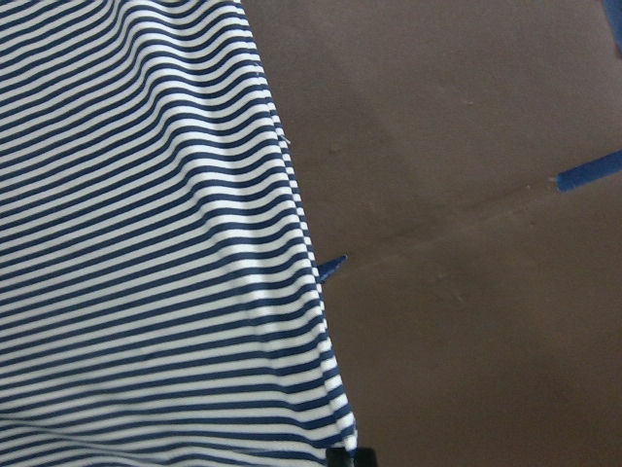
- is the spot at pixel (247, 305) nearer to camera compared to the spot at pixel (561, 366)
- Yes
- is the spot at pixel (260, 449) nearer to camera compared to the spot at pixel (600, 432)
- Yes
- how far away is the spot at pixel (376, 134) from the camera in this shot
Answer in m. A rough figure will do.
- 0.24 metres
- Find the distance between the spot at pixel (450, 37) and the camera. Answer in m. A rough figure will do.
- 0.24 metres
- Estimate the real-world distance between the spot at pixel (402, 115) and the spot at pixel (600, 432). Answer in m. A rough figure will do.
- 0.20 metres
